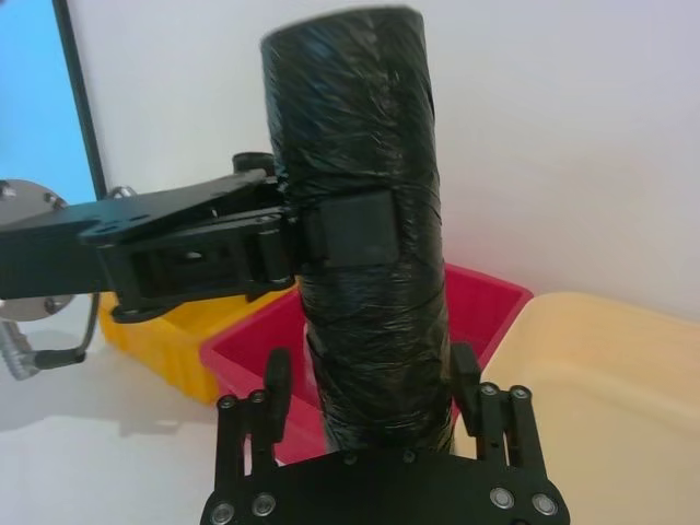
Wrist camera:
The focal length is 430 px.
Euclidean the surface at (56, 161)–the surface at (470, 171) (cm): 94.0
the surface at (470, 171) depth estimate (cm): 44.9
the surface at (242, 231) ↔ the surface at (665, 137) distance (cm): 38.4
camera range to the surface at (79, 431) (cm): 32.2
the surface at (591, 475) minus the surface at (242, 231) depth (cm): 19.7
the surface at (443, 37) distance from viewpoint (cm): 41.7
